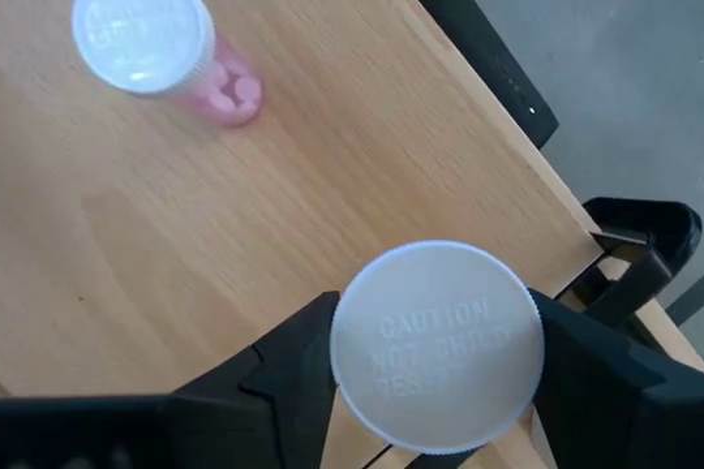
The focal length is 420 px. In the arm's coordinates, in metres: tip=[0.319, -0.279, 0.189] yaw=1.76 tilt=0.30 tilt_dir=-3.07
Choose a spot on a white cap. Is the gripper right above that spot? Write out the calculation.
White cap: at (437, 341)
Spot straight below the gripper: (433, 306)
Gap right in the image ≈ -0.002 m
Gap up in the image ≈ -0.003 m
Image right, in the arm's axes = (cos(yaw), sin(yaw)) = (cos(1.76), sin(1.76)) = (-0.188, 0.982)
Image up, in the arm's axes = (-sin(yaw), cos(yaw)) = (-0.982, -0.188)
Move = gap right × image right + gap up × image up = -0.002 × (-0.188, 0.982) + (-0.003) × (-0.982, -0.188) = (0.003, -0.001) m
Target = tip + move = (0.319, -0.279) + (0.003, -0.001) = (0.322, -0.280) m
Distance to move = √(0.003² + (-0.001)²) = 0.003 m
Lined up (within 0.02 m)? 0.003 < 0.02, so yes
